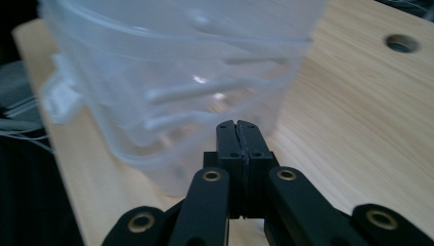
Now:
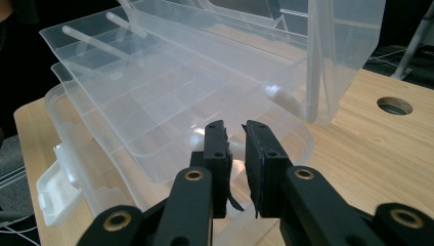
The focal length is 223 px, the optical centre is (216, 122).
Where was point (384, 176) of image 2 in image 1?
[369, 109]
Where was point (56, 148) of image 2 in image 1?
[57, 58]
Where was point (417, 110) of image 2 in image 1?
[426, 49]
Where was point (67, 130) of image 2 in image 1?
[65, 44]
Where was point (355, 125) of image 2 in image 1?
[354, 61]
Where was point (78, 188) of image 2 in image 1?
[77, 92]
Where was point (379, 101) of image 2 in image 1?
[387, 39]
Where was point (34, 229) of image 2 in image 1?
[45, 137]
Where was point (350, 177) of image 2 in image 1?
[336, 108]
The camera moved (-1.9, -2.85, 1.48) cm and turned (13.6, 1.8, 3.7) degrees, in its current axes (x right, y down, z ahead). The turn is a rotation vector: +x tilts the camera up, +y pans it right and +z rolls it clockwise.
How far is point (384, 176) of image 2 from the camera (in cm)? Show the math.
In image 1: (369, 109)
Lens distortion: small
With the camera's turn undone = (369, 109) rotated by (-13.6, -1.8, -3.7) degrees = (361, 152)
Shift in y = 152 - 176 = -24 px
Pixels from centre = 152 - 122 = 30 px
Depth = (focal length * move down - pixels from centre * move ahead) / shift = (223 * (-2.85) - 30 * 1.48) / (-24) = (-635.55 - 44.4) / (-24) = -679.95 / (-24) = 28.3 cm
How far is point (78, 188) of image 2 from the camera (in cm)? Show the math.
In image 1: (77, 92)
Lens distortion: small
With the camera's turn undone = (77, 92) rotated by (-13.6, -1.8, -3.7) degrees = (67, 155)
Shift in y = 155 - 188 = -33 px
Pixels from centre = 155 - 122 = 33 px
Depth = (focal length * move down - pixels from centre * move ahead) / shift = (223 * (-2.85) - 33 * 1.48) / (-33) = (-635.55 - 48.84) / (-33) = -684.39 / (-33) = 20.7 cm
